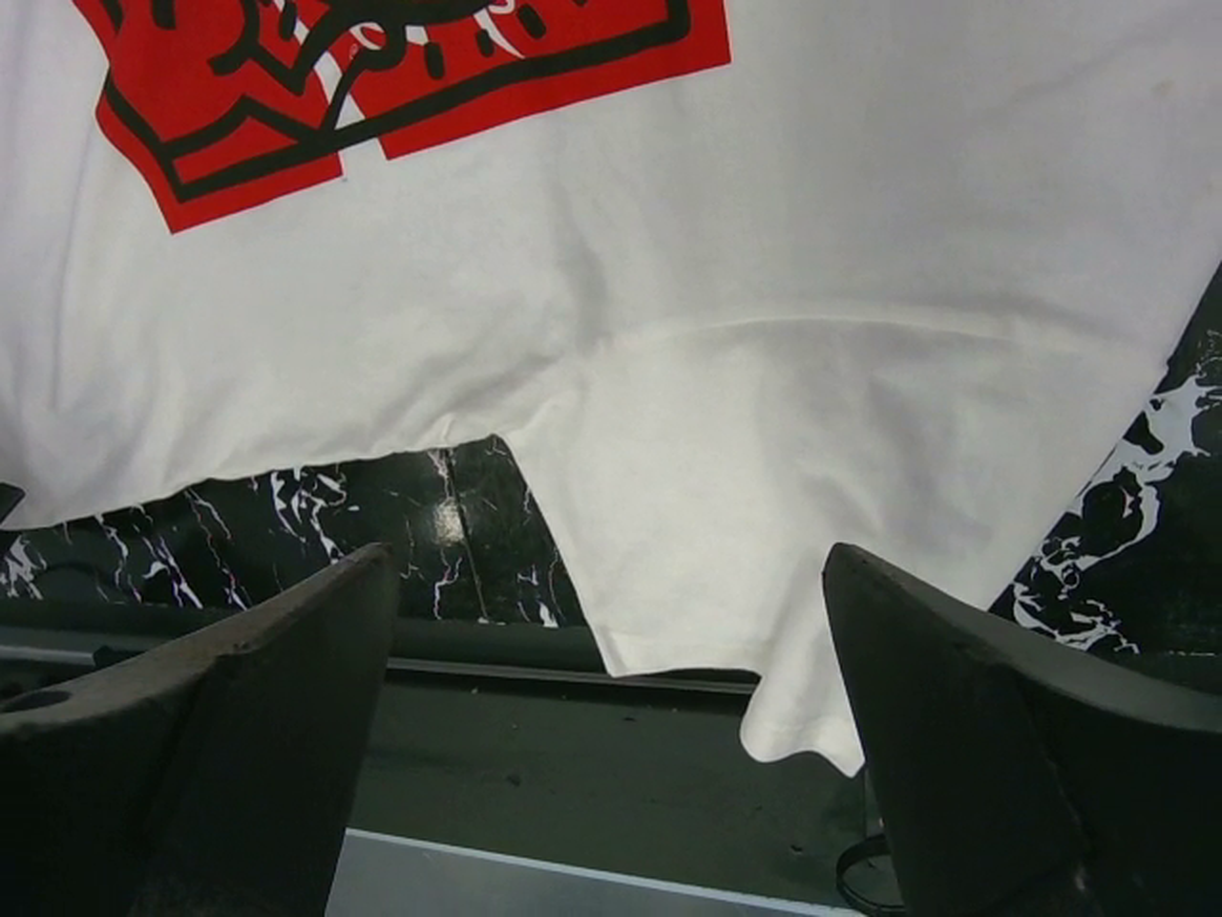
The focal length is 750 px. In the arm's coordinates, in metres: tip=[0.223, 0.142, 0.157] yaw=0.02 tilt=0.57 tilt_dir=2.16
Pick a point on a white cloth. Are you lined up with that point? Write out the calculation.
White cloth: at (860, 281)
Where the gripper would land: (742, 373)
Gap right in the picture ≈ 0.038 m
Gap up in the picture ≈ 0.035 m
Picture right, in the arm's axes = (cos(yaw), sin(yaw)) = (cos(0.02), sin(0.02)) = (1.000, 0.020)
Picture up, in the arm's axes = (-sin(yaw), cos(yaw)) = (-0.020, 1.000)
Move = gap right × picture right + gap up × picture up = 0.038 × (1.000, 0.020) + 0.035 × (-0.020, 1.000) = (0.037, 0.036) m
Goal = tip + move = (0.223, 0.142) + (0.037, 0.036) = (0.260, 0.178) m
Length of the move = √(0.037² + 0.036²) = 0.052 m
Lined up (within 0.02 m)? 0.052 ≥ 0.02, so no
